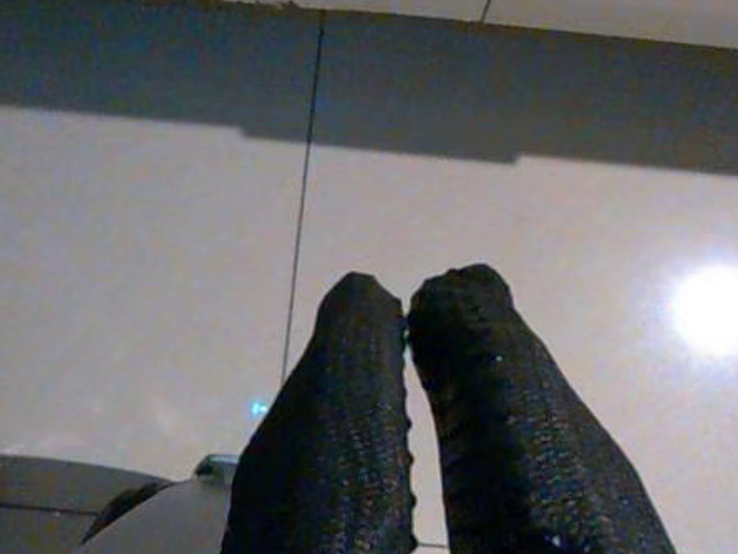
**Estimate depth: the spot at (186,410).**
Depth: 61.4 centimeters.

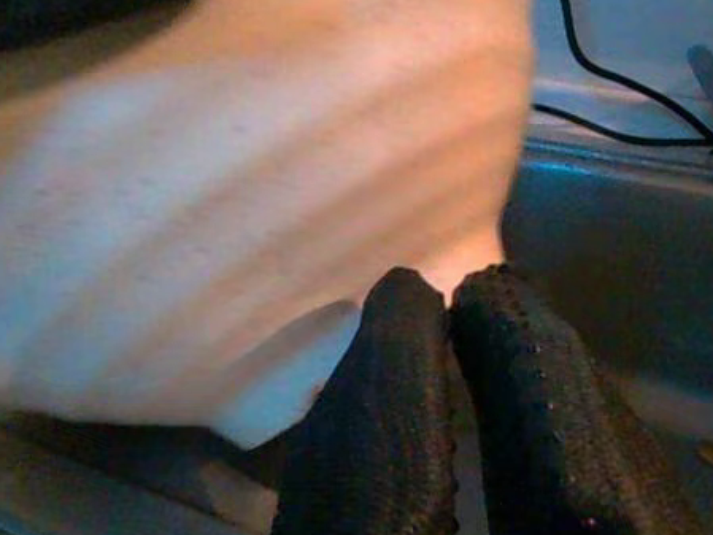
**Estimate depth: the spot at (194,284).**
Depth: 10.4 centimeters.

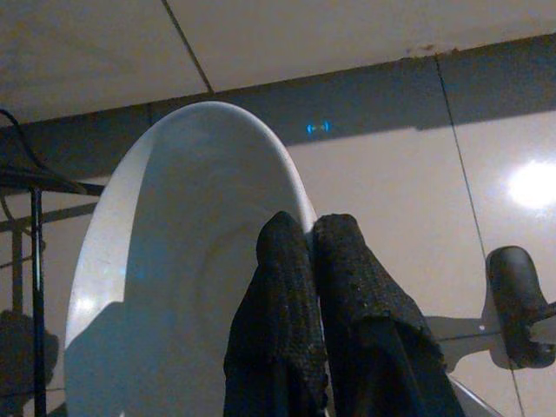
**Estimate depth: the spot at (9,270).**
Depth: 65.5 centimeters.

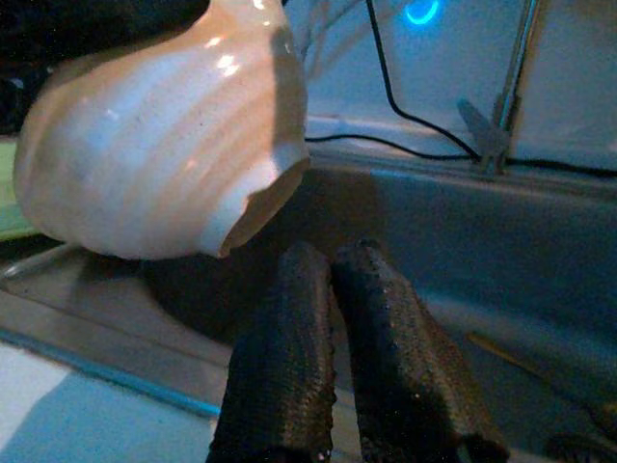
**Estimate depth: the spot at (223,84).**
Depth: 14.4 centimeters.

